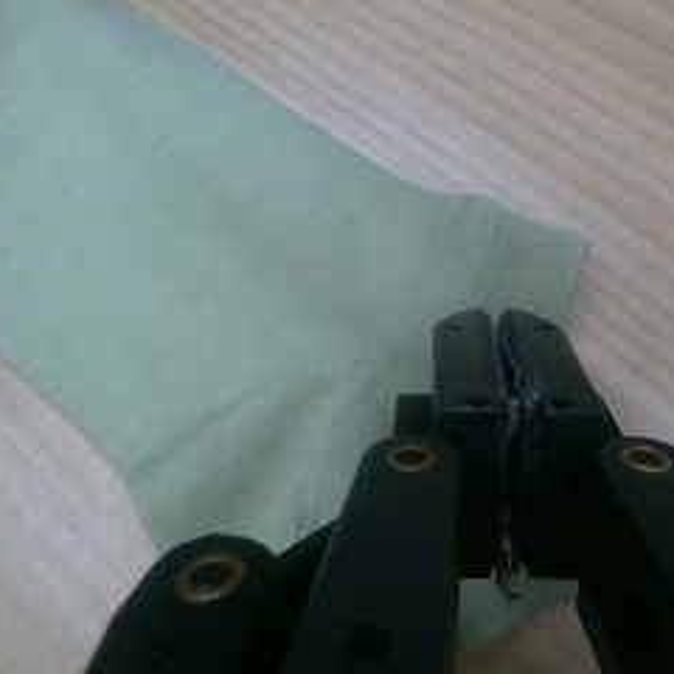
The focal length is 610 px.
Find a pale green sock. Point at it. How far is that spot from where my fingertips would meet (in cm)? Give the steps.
Where the fingertips would meet: at (479, 383), depth ≈ 11.2 cm
Pale green sock: at (197, 271), depth ≈ 10.3 cm
Ahead = object depth - fingertip depth = 10.3 - 11.2 = -0.9 cm
Right of the fingertips ≈ -4.8 cm
Down from the fingertips ≈ -2.0 cm
Straight-line distance = √(ahead² + right² + down²) = √((-0.9)² + (-4.8)² + (-2.0)²) = 5.3 cm
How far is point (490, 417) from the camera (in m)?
0.08
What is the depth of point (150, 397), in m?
0.10
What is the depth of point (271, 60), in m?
0.14
